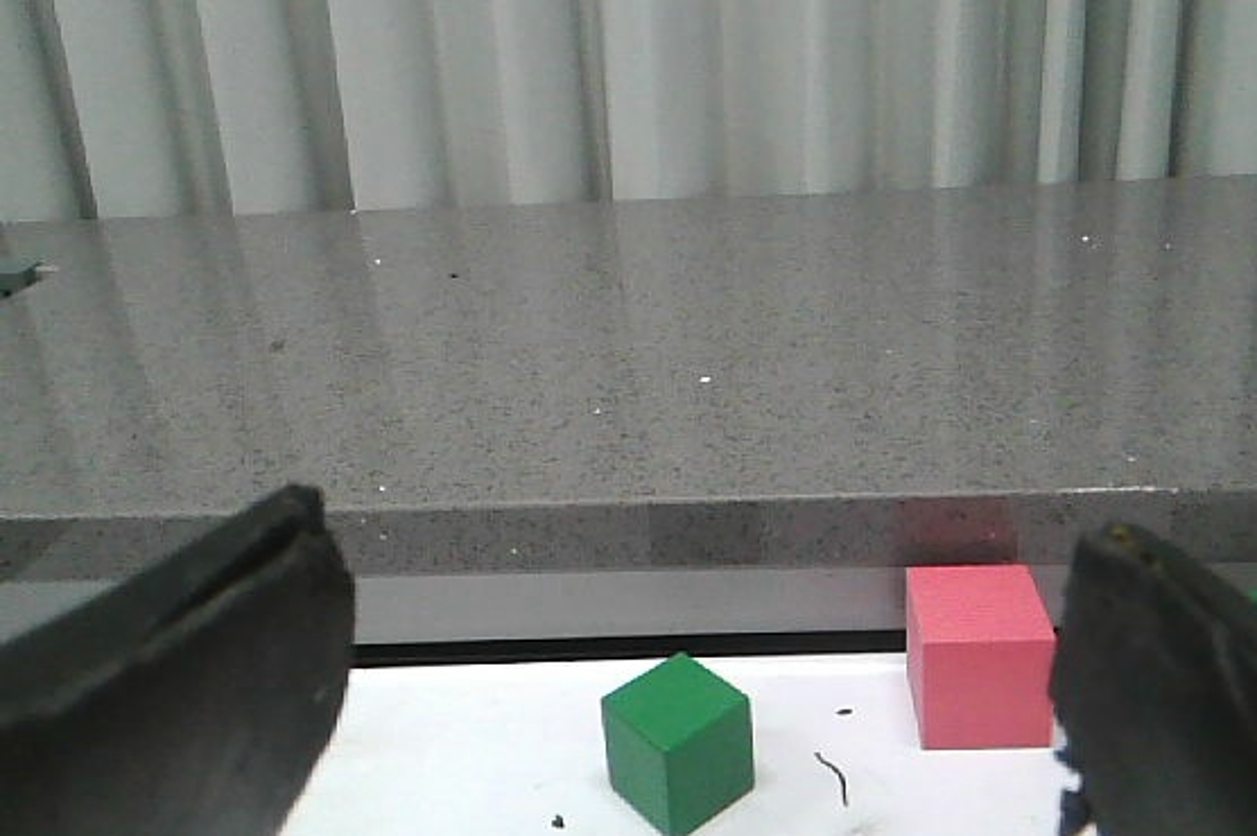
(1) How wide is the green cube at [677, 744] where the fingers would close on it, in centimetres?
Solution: 8 centimetres
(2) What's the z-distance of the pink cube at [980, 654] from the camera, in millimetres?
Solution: 500 millimetres
